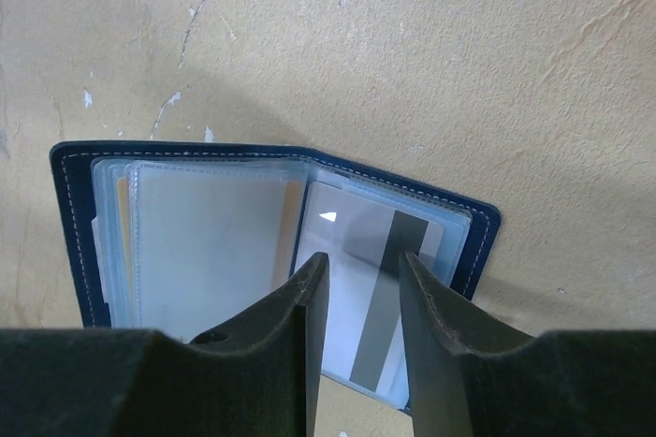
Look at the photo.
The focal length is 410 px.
Is the TCP nearer the card holder at (69, 222) or the striped card at (361, 226)?
The striped card

